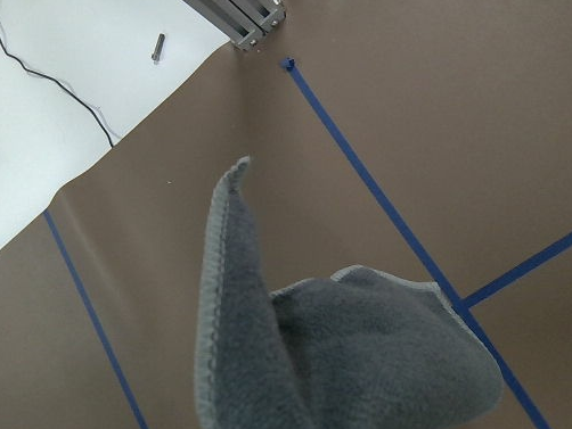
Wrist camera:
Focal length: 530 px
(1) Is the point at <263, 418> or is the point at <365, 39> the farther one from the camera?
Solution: The point at <365, 39>, it's more distant.
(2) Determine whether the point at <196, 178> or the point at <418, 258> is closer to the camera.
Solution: It looks like the point at <418, 258> is nearer.
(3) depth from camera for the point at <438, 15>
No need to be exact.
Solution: Roughly 54 centimeters from the viewpoint.
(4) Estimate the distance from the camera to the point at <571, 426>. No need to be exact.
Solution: Estimated at 46 centimeters.
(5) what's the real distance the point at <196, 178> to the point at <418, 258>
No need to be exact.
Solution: I get 28 centimeters.
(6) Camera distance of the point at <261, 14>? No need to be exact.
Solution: 59 centimeters from the camera.
